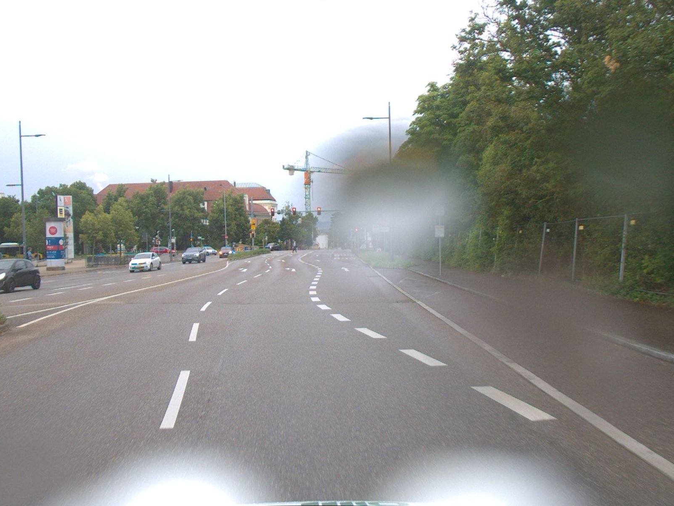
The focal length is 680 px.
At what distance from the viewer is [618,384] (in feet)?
24.7

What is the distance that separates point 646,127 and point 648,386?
9.12 m

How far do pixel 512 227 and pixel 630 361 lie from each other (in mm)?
21158

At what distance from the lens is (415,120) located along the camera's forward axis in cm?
4607

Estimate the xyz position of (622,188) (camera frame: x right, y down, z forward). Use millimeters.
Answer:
(6528, -1415, 15725)

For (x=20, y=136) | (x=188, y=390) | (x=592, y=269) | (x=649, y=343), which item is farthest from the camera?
(x=20, y=136)

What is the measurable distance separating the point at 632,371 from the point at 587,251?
1425 cm

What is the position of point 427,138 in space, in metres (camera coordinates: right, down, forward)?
(6.01, -7.27, 45.41)

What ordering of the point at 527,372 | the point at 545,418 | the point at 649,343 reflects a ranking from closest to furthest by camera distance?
the point at 545,418 < the point at 527,372 < the point at 649,343

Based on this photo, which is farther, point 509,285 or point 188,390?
point 509,285

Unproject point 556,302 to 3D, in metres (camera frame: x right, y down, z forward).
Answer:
(5.19, 1.11, 16.24)

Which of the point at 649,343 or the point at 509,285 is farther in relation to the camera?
the point at 509,285

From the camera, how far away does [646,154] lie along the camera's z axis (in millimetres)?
13565

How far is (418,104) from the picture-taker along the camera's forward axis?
47.1 m

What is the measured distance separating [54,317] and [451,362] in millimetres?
10160

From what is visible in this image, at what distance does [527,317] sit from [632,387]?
6887 mm

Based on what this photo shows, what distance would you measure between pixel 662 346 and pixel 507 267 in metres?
18.4

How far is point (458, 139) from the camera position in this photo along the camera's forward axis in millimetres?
44024

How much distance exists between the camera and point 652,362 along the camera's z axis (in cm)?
881

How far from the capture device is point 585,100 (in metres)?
21.1

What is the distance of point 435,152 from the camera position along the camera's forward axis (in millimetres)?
45569

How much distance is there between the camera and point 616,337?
1072 cm
